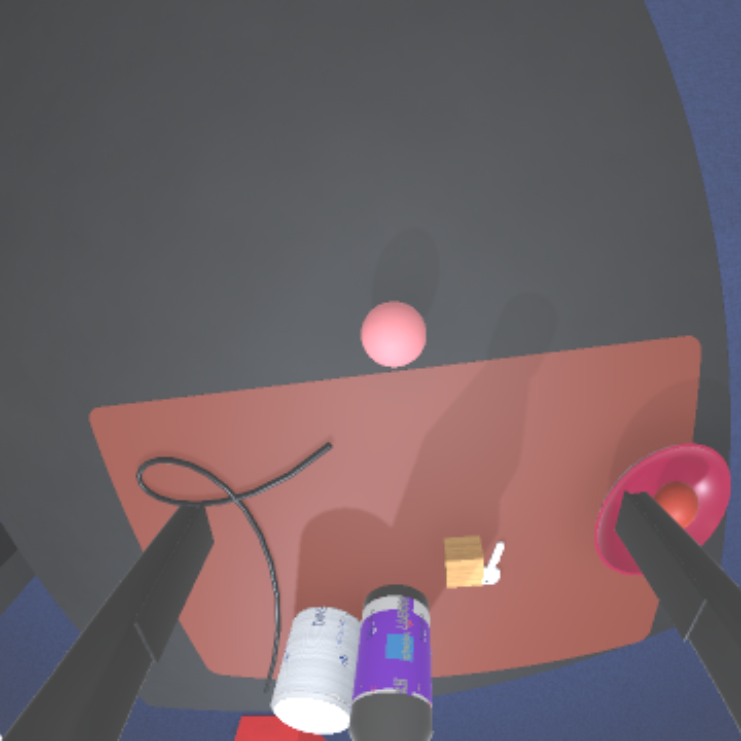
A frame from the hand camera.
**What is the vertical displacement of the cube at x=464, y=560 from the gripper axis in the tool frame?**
Down 18.6 centimetres

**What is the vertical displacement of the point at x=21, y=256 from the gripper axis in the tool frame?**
Up 6.6 centimetres

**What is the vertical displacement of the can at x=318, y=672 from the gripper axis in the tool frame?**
Down 27.5 centimetres

